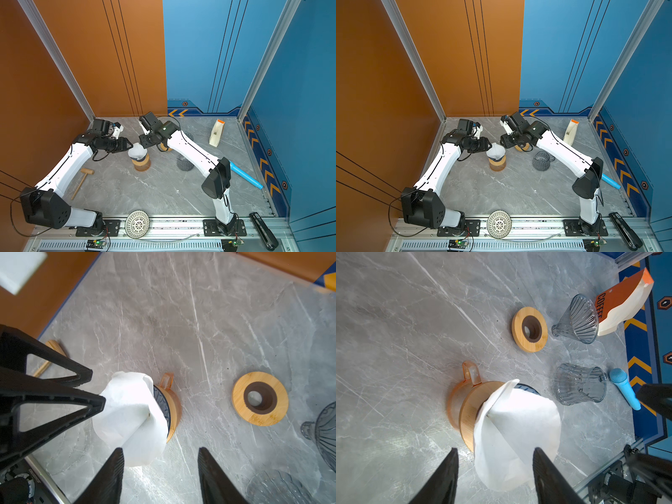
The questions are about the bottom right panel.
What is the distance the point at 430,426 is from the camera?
247 millimetres

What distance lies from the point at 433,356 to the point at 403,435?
0.133 meters

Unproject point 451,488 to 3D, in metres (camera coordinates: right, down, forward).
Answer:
(-0.028, 0.054, 0.074)

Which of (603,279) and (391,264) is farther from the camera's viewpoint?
(603,279)

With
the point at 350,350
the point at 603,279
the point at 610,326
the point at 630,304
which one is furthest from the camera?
the point at 603,279

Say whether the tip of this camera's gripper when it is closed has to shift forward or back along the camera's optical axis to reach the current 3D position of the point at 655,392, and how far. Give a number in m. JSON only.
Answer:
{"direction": "forward", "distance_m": 0.019}

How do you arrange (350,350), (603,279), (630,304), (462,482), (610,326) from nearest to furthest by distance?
(350,350)
(462,482)
(630,304)
(610,326)
(603,279)

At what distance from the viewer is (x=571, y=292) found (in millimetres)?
454

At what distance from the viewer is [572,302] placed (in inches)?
12.62

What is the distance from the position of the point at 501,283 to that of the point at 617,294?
0.376 m

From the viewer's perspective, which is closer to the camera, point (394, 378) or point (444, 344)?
point (394, 378)

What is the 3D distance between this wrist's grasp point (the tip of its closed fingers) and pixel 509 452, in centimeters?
7.9

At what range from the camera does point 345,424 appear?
19.2 centimetres

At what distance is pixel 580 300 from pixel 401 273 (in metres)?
0.379

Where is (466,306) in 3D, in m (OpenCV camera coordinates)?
(-0.077, -0.137, 0.284)

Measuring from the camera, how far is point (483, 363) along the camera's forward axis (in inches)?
11.73

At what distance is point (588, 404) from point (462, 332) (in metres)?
0.448

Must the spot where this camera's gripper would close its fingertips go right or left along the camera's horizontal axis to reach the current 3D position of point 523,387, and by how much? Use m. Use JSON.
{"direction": "right", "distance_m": 0.025}

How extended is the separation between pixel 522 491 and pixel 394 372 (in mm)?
362

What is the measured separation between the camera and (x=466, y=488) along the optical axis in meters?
0.277

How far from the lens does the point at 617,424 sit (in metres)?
0.568

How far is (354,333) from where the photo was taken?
198mm

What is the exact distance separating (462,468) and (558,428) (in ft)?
0.692

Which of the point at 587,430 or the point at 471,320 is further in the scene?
the point at 587,430

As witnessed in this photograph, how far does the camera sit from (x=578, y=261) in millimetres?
478

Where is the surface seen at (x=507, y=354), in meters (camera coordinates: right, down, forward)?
(0.007, -0.052, 0.329)

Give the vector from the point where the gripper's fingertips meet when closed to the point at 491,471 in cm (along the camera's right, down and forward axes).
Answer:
(-0.7, 3.3, 3.9)
